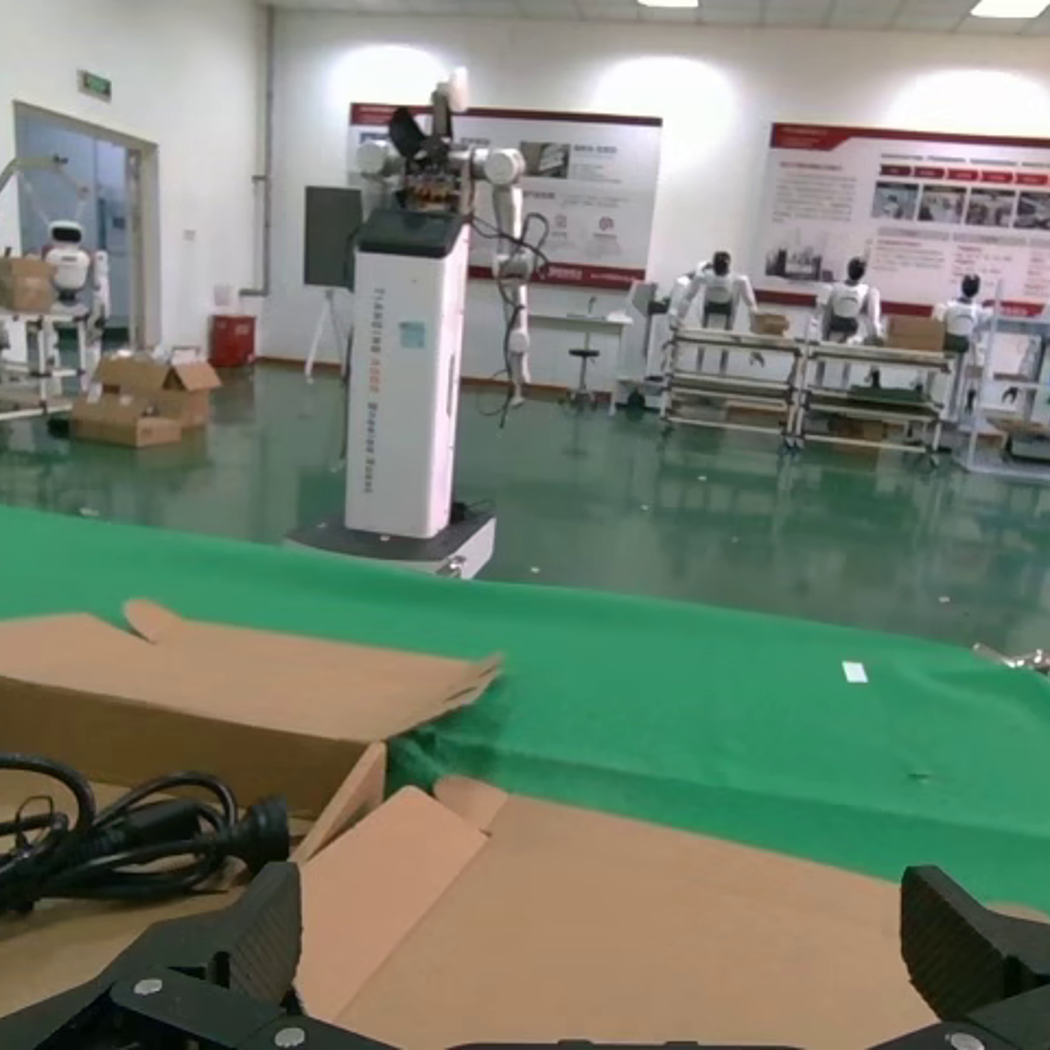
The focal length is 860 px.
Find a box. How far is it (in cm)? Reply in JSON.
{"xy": [908, 333], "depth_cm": 564.4}
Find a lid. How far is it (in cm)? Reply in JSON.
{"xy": [292, 683], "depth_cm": 56.8}
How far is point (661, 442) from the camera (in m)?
5.562
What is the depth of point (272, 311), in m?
6.989
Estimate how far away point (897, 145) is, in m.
5.809
